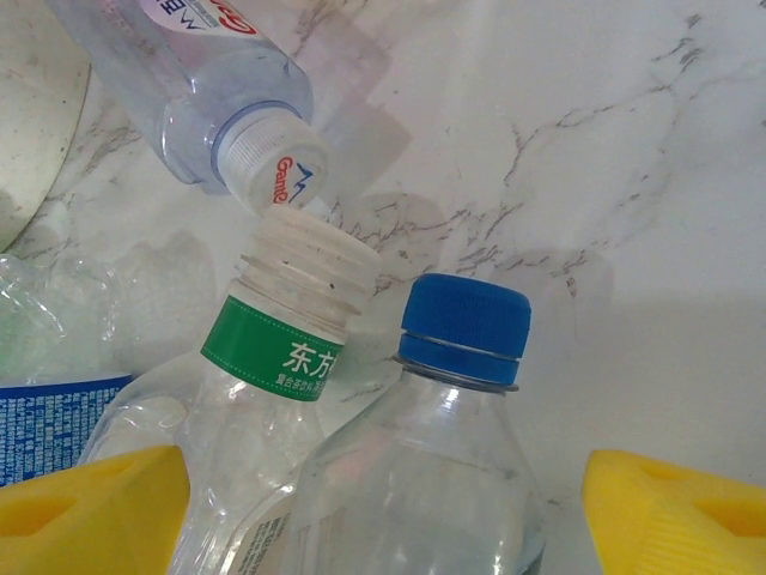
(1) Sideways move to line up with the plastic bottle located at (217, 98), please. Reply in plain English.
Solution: I'd say 5.1 centimetres to the left.
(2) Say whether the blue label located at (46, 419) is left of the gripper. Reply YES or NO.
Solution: YES.
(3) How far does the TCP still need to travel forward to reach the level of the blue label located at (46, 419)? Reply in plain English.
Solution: Around 5.2 centimetres forward.
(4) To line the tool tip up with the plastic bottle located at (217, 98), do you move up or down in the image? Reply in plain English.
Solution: Looks like up.
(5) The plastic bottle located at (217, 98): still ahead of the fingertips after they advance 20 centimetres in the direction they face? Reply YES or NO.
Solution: NO.
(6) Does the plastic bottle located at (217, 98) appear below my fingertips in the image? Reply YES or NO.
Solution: NO.
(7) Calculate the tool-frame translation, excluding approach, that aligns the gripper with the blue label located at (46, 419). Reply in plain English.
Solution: It's 11.3 centimetres to the left and 3.2 centimetres down.
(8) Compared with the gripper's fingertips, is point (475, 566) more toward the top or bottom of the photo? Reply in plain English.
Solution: Point (475, 566) is closer to the bottom edge than the gripper's fingertips.
